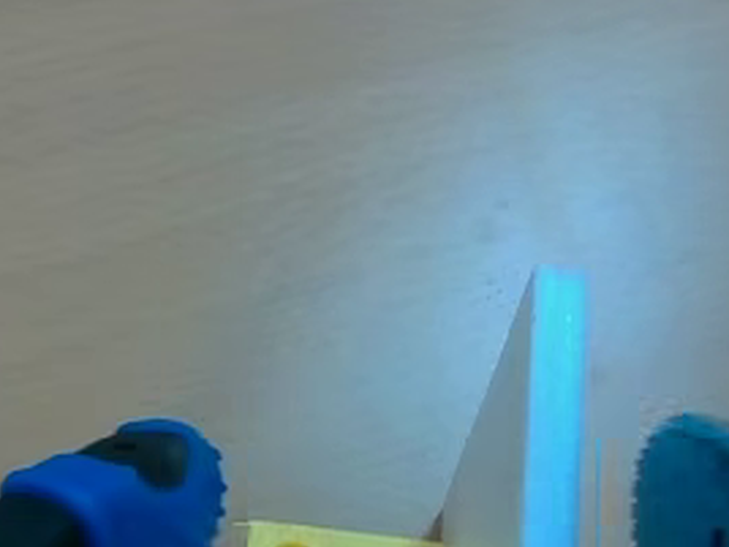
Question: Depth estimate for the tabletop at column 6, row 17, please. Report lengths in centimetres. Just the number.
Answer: 22

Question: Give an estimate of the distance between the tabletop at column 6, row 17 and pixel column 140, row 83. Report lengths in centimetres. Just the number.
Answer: 3

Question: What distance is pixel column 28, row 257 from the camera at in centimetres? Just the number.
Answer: 20

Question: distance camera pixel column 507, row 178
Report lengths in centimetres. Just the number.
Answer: 22

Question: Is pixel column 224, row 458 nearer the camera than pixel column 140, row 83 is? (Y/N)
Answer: Y.

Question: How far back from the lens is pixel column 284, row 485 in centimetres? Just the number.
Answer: 18

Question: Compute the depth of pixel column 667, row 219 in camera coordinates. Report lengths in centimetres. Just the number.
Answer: 21

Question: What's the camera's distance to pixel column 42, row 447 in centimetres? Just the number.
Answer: 18

